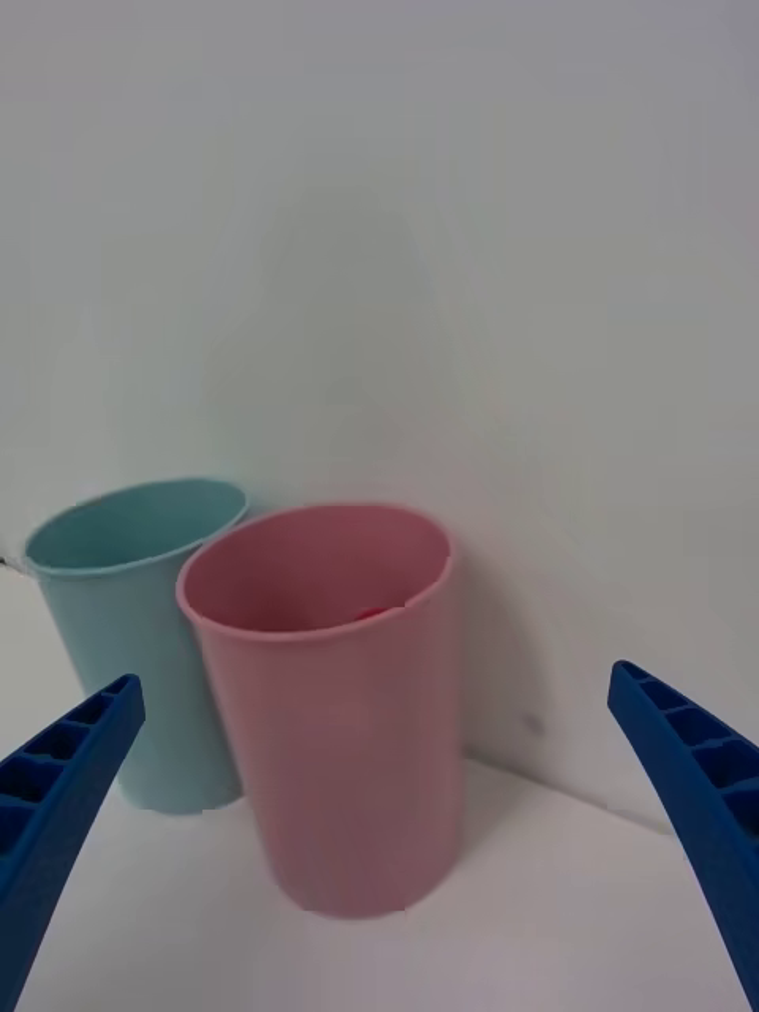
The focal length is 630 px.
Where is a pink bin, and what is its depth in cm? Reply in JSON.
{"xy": [332, 728], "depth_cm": 32.7}
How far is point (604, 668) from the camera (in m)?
0.407
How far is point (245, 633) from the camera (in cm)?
30.4
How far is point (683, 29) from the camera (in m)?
0.266
